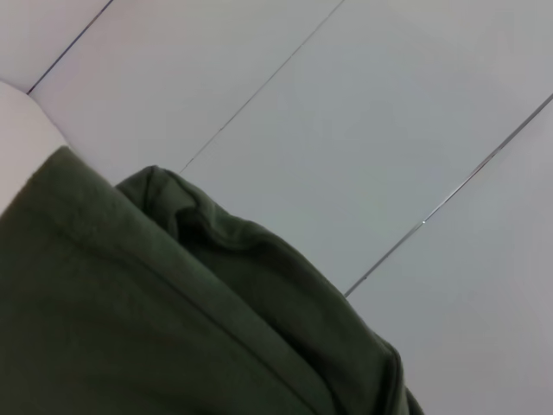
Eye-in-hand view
Distance between the spot at pixel [251, 164] and the spot at pixel [434, 279] please
Give it in centimetres.
36.7

Estimate how far from the lens the spot at pixel [251, 164] is. Give it in centimetres.
94.3

Say which is more distant from the camera: the spot at pixel [106, 53] or the spot at pixel [348, 48].
spot at pixel [106, 53]

Where along the depth axis is the spot at pixel [117, 124], counting from the camera? Give it in centimetres.
104.5

The spot at pixel [434, 279] or the spot at pixel [294, 36]: which one is nearer the camera?
spot at pixel [434, 279]

Estimate the distance from the camera to the spot at pixel [241, 15]. Give it in centimetres.
99.1

